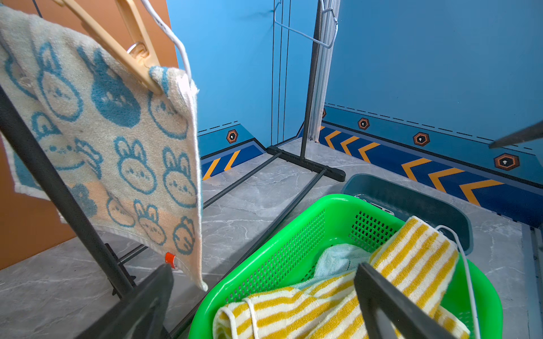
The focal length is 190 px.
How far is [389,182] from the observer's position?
515mm

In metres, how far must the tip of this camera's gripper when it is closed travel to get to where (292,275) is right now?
0.301

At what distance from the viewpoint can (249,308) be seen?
23.2 cm

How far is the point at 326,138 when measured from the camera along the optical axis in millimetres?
936

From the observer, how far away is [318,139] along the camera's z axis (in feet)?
3.164

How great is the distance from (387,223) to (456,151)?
46.0 cm

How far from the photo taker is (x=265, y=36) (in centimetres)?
59.8

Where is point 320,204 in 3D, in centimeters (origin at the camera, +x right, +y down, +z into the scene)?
(11.1, 7.4, 38.8)

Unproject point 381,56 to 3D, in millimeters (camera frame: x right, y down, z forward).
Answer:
(403, -359, 665)

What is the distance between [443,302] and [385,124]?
577 millimetres

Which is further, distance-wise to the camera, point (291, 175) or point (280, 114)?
point (280, 114)

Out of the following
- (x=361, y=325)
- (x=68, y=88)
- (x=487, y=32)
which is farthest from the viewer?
(x=487, y=32)

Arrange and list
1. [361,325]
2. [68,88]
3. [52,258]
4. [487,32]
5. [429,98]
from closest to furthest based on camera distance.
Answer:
[68,88], [361,325], [52,258], [487,32], [429,98]

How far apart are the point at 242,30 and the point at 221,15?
2.79 inches

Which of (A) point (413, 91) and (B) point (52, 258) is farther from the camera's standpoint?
(A) point (413, 91)

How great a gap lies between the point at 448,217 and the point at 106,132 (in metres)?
0.655

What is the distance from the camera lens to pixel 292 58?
0.712m

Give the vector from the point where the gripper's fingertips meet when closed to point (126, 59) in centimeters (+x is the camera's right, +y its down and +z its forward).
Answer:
(-8.9, -11.5, 2.6)

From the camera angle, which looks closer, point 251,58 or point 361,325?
point 361,325

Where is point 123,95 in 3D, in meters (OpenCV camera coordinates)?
(-0.125, -0.058, 0.167)

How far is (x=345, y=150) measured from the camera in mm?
883

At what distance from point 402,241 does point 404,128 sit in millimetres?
529

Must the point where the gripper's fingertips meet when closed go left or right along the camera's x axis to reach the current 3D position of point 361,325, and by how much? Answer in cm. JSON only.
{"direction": "right", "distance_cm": 11.5}

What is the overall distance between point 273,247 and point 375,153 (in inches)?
26.48

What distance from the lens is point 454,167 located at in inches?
24.17

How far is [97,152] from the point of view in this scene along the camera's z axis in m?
0.202

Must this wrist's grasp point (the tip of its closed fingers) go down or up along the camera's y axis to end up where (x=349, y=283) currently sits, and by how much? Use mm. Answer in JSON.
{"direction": "down", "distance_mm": 127}
